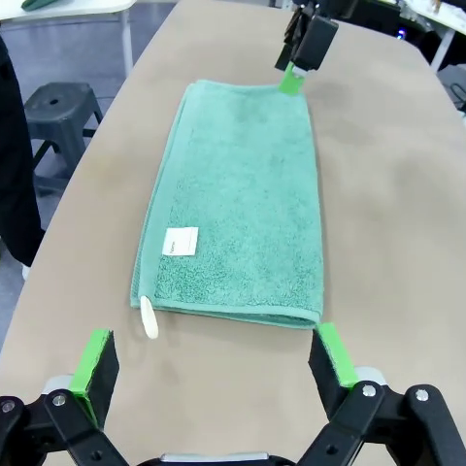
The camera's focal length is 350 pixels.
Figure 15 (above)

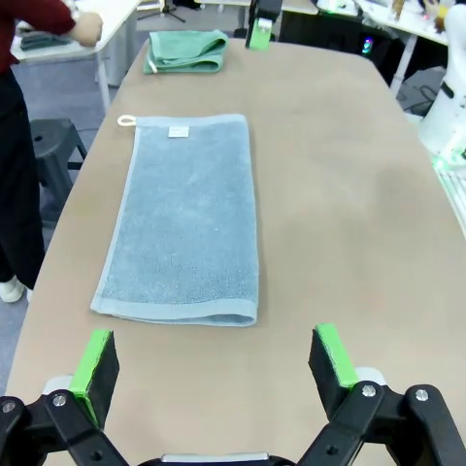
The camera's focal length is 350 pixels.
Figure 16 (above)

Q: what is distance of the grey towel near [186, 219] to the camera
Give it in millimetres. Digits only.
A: 447
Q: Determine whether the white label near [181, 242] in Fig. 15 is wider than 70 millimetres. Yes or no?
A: No
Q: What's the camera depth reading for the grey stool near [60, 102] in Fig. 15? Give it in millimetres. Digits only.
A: 1184
